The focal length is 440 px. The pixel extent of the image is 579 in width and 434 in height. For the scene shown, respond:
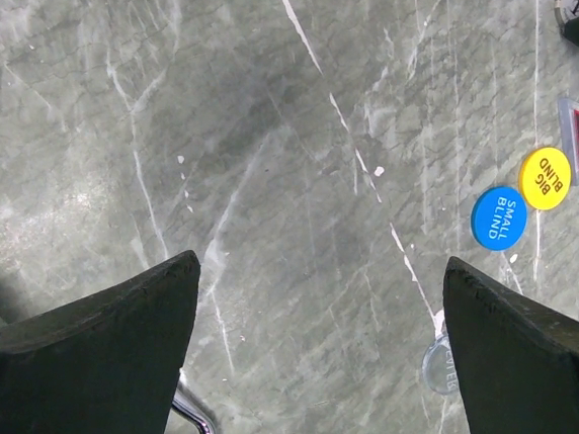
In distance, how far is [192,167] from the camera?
0.868ft

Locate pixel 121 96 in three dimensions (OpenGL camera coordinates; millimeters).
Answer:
(-91, 66, -250)

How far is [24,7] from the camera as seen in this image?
0.763ft

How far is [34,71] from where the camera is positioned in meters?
0.238

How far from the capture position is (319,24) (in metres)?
0.269

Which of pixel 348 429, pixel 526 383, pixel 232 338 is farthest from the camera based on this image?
pixel 348 429

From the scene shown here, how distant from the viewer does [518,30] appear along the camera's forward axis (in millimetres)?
305

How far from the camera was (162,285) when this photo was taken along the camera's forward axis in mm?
122

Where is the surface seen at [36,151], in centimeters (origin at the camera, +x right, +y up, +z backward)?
(-13.2, 3.5, -24.4)

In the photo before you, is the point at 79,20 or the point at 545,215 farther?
the point at 545,215

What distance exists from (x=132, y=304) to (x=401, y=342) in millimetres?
258

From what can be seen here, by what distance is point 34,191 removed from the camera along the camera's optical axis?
0.247 meters

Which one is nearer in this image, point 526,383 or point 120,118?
point 526,383

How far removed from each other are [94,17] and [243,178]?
115mm

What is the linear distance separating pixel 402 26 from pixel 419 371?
252 millimetres

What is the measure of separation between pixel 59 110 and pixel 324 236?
167 mm

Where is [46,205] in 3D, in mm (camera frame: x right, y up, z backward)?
(-129, 6, -249)

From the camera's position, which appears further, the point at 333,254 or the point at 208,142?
the point at 333,254

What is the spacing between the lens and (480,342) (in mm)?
104

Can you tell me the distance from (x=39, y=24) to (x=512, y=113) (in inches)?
12.11

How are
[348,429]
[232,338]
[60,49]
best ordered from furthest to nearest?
[348,429], [232,338], [60,49]

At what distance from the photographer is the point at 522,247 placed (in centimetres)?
33.7
